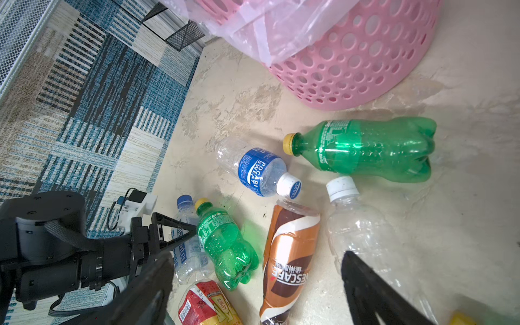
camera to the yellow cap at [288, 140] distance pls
about 261 mm
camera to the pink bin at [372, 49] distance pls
about 179 mm
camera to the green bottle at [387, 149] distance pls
about 176 mm
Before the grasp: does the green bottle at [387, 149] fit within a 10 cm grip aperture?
yes
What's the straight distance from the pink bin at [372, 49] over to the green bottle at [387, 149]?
about 93 mm
